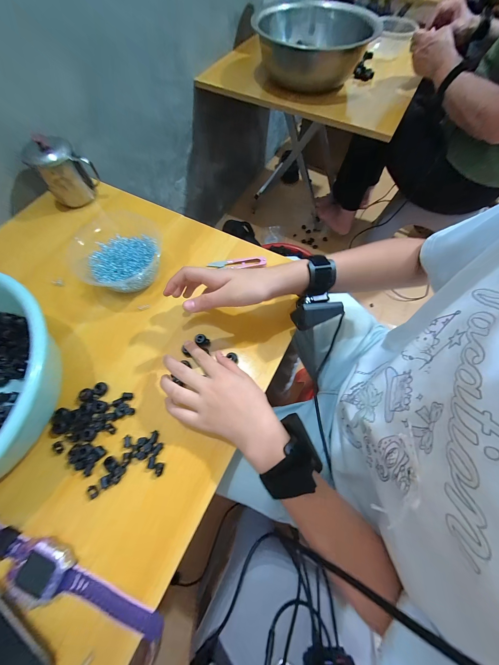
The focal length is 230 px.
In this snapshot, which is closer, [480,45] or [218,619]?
[218,619]

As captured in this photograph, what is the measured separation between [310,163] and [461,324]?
1423 millimetres

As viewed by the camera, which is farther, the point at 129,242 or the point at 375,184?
the point at 375,184

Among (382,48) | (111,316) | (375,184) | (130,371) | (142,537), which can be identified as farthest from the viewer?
(375,184)

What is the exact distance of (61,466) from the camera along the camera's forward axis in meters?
0.283

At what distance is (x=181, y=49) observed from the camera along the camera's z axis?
0.563 meters

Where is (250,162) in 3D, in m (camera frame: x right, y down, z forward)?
(0.004, -0.791, 1.057)

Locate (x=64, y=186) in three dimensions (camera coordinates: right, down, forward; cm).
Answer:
(-33.3, -26.3, 40.8)

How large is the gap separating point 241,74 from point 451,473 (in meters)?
0.994

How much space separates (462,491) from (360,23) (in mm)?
1017

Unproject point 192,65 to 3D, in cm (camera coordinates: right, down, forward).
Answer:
(-15.9, -74.8, 63.6)

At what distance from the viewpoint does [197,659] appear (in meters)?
0.328

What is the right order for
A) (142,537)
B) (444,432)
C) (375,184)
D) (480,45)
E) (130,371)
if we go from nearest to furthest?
(444,432) → (142,537) → (130,371) → (480,45) → (375,184)

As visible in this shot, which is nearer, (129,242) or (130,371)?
(130,371)

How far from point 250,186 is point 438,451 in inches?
55.33

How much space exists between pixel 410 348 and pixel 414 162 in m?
0.970

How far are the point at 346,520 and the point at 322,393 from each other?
0.190m

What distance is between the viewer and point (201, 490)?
0.272 metres

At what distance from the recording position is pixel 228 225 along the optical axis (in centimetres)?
106.4

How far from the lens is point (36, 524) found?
0.849ft

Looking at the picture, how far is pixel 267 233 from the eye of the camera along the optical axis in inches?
41.25

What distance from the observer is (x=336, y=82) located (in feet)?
2.106

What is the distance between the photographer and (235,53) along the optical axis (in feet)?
2.214
